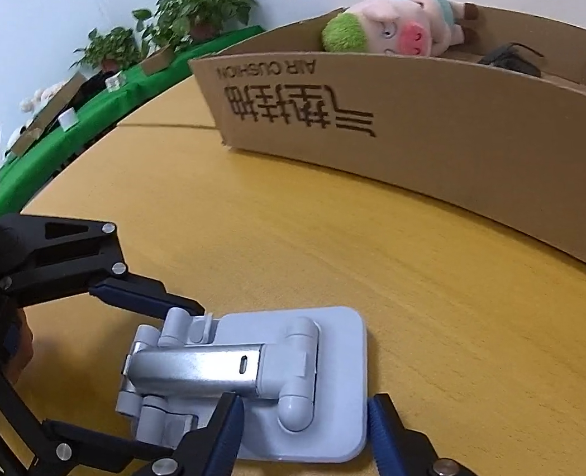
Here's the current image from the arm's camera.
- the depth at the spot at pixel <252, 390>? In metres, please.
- 0.114 m from the camera.
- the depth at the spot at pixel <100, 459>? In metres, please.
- 0.102 m from the camera.
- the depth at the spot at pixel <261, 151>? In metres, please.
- 0.278 m from the camera.
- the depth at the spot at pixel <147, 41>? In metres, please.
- 1.152 m from the camera.
